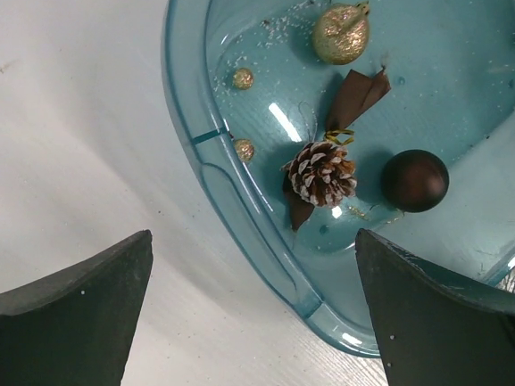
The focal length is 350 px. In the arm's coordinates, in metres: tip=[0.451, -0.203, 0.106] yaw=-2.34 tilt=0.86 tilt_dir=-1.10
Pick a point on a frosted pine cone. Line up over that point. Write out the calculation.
Frosted pine cone: pixel (322, 172)
Going straight down, the gripper lands at: (239, 230)
Gap right in the image ≈ 0.065 m
Gap up in the image ≈ 0.027 m
Image right, in the arm's axes = (cos(yaw), sin(yaw)) = (cos(-2.34), sin(-2.34)) = (-0.696, -0.718)
Image up, in the arm's axes = (-sin(yaw), cos(yaw)) = (0.718, -0.696)
Move = gap right · image right + gap up · image up = 0.065 · (-0.696, -0.718) + 0.027 · (0.718, -0.696) = (-0.026, -0.065) m
Goal = tip + move = (0.451, -0.203) + (-0.026, -0.065) = (0.425, -0.268) m
Distance to move = √((-0.026)² + (-0.065)²) = 0.070 m
Lined up before moving (within 0.02 m)? 0.070 ≥ 0.02, so no
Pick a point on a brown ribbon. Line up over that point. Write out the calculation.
Brown ribbon: pixel (359, 95)
Going straight down, the gripper lands at: (239, 230)
Gap right in the image ≈ 0.107 m
Gap up in the image ≈ 0.080 m
Image right, in the arm's axes = (cos(yaw), sin(yaw)) = (cos(-2.34), sin(-2.34)) = (-0.696, -0.718)
Image up, in the arm's axes = (-sin(yaw), cos(yaw)) = (0.718, -0.696)
Move = gap right · image right + gap up · image up = 0.107 · (-0.696, -0.718) + 0.080 · (0.718, -0.696) = (-0.017, -0.133) m
Goal = tip + move = (0.451, -0.203) + (-0.017, -0.133) = (0.434, -0.336) m
Distance to move = √((-0.017)² + (-0.133)²) = 0.134 m
Lined up before moving (within 0.02 m)? 0.134 ≥ 0.02, so no
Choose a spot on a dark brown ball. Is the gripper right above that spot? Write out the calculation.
Dark brown ball: pixel (414, 180)
Going straight down, the gripper lands at: (239, 230)
Gap right in the image ≈ 0.140 m
Gap up in the image ≈ 0.019 m
Image right, in the arm's axes = (cos(yaw), sin(yaw)) = (cos(-2.34), sin(-2.34)) = (-0.696, -0.718)
Image up, in the arm's axes = (-sin(yaw), cos(yaw)) = (0.718, -0.696)
Move = gap right · image right + gap up · image up = 0.140 · (-0.696, -0.718) + 0.019 · (0.718, -0.696) = (-0.084, -0.114) m
Goal = tip + move = (0.451, -0.203) + (-0.084, -0.114) = (0.367, -0.317) m
Distance to move = √((-0.084)² + (-0.114)²) = 0.142 m
Lined up (within 0.02 m)? 0.142 ≥ 0.02, so no
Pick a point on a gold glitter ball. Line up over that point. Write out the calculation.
Gold glitter ball: pixel (341, 33)
Going straight down, the gripper lands at: (239, 230)
Gap right in the image ≈ 0.085 m
Gap up in the image ≈ 0.117 m
Image right, in the arm's axes = (cos(yaw), sin(yaw)) = (cos(-2.34), sin(-2.34)) = (-0.696, -0.718)
Image up, in the arm's axes = (-sin(yaw), cos(yaw)) = (0.718, -0.696)
Move = gap right · image right + gap up · image up = 0.085 · (-0.696, -0.718) + 0.117 · (0.718, -0.696) = (0.025, -0.142) m
Goal = tip + move = (0.451, -0.203) + (0.025, -0.142) = (0.476, -0.345) m
Distance to move = √(0.025² + (-0.142)²) = 0.144 m
Lined up before moving (within 0.02 m)? 0.144 ≥ 0.02, so no
